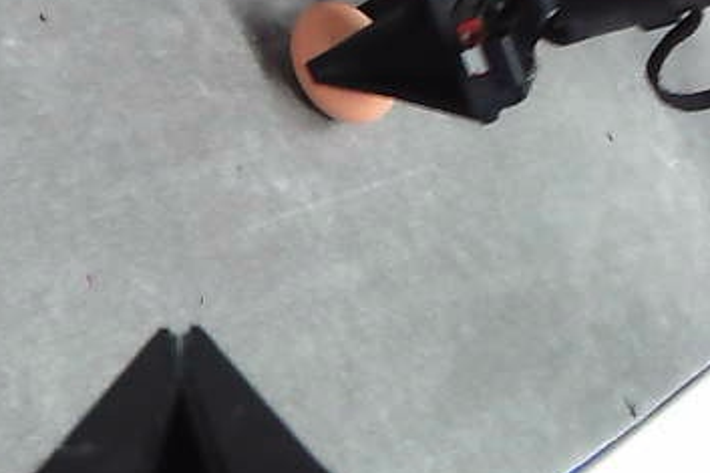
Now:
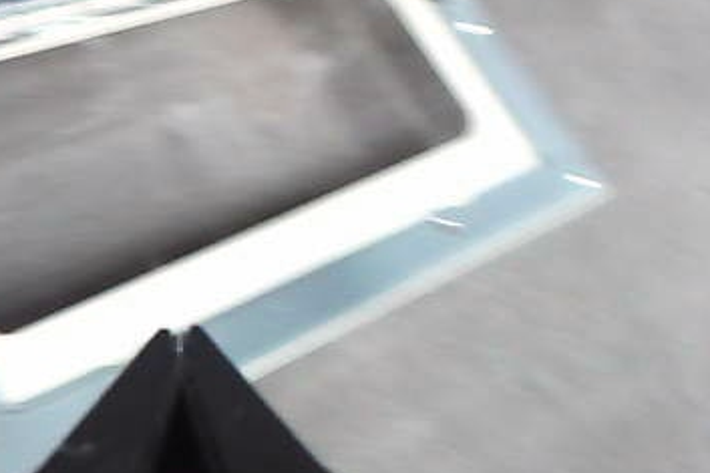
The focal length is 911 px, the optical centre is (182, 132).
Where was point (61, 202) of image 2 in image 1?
[72, 41]
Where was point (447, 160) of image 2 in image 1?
hidden
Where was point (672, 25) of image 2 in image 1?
out of view
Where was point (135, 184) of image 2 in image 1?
[137, 39]
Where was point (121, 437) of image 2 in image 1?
on the gripper
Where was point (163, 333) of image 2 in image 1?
on the gripper
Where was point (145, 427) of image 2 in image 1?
on the gripper
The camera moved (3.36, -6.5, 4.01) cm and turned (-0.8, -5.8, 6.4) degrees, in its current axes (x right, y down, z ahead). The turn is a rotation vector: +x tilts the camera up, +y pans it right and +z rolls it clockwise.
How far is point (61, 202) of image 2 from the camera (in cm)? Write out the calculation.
Same point in image 1: (72, 41)
Lens distortion: small
Corrected for the turn = (72, 41) rotated by (0.8, 5.8, -6.4) degrees = (154, 37)
Parallax in y = 37 − 202 = -165 px
Pixels from centre = 37 − 132 = -95 px
Depth = (focal length × move down − pixels from centre × move ahead) / parallax = (911 × (-6.5) − (-95) × 4.01) / (-165) = (-5921.5 − (-380.95)) / (-165) = -5540.55 / (-165) = 33.6 cm
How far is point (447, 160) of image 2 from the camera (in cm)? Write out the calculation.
Same point in image 1: hidden, so can't triangulate
Estimated depth ≈ 41.3 cm
